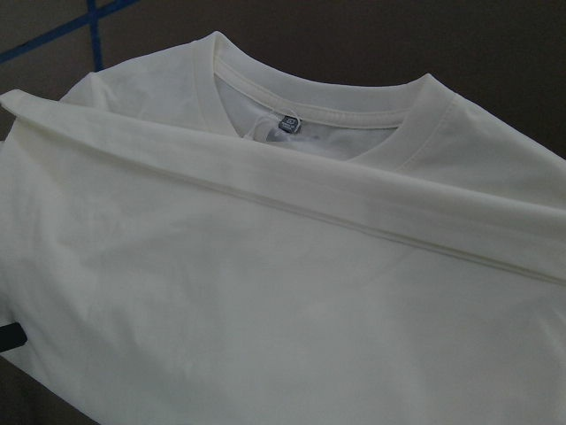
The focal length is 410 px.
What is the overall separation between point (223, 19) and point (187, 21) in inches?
1.35

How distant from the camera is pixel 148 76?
0.348m

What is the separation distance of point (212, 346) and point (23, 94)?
30.9 centimetres

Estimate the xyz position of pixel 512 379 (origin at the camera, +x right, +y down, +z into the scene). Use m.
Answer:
(0.139, 0.102, 0.248)

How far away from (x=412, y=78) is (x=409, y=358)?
0.609ft

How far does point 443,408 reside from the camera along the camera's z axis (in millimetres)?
261

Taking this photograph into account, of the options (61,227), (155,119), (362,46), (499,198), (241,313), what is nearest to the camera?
(499,198)

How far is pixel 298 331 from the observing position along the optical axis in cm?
29.8

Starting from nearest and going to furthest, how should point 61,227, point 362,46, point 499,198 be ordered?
point 499,198 < point 362,46 < point 61,227

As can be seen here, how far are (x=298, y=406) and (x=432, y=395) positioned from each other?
0.303 feet

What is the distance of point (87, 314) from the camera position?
361 mm

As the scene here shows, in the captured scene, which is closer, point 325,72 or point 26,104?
point 325,72

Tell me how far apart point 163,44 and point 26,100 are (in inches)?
6.34

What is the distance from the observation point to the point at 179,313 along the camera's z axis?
0.333 meters

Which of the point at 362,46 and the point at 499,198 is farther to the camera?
the point at 362,46

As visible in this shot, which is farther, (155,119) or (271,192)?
(155,119)

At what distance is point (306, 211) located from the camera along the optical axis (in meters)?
0.298

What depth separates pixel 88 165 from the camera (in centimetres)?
37.2

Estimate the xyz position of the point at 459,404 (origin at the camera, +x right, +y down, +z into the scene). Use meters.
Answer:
(0.111, 0.122, 0.258)

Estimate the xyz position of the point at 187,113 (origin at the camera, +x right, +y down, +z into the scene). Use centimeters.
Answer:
(-7.9, -8.0, 33.5)

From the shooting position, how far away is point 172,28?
0.343 meters

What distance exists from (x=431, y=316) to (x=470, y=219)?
68mm

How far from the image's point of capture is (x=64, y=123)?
0.381m
